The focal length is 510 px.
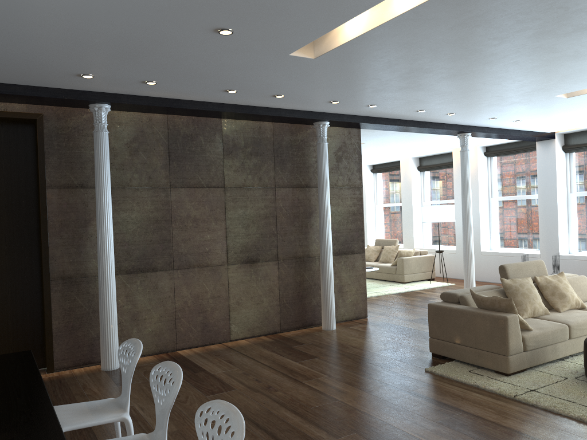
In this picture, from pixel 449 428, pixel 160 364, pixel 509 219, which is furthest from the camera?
pixel 509 219

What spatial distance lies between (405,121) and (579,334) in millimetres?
3799

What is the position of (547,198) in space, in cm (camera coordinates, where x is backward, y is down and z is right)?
(-987, -42, 493)

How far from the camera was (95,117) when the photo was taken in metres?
5.53

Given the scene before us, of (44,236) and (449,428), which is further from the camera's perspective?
(44,236)

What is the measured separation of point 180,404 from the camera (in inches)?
174

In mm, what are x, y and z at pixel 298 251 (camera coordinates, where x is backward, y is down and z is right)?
(-7162, 440, 69)

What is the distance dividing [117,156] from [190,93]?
115cm

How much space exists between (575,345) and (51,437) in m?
5.11

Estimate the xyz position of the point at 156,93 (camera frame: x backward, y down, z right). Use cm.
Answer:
(-553, -138, -149)

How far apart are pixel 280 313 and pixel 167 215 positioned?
2080 millimetres

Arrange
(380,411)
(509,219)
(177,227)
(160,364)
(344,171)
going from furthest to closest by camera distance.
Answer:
(509,219), (344,171), (177,227), (380,411), (160,364)

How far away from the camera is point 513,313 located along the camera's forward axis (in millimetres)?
4872

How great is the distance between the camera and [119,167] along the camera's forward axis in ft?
19.4

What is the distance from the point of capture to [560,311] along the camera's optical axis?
5762 millimetres

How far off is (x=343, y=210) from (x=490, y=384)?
3.57 m

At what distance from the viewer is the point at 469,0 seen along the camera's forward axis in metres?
3.40

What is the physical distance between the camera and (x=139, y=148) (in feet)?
19.8

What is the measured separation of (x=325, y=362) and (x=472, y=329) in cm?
157

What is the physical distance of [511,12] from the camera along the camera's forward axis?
3.64 m

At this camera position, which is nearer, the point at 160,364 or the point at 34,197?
the point at 160,364

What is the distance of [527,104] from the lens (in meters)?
6.90

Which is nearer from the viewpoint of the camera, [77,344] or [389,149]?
[77,344]
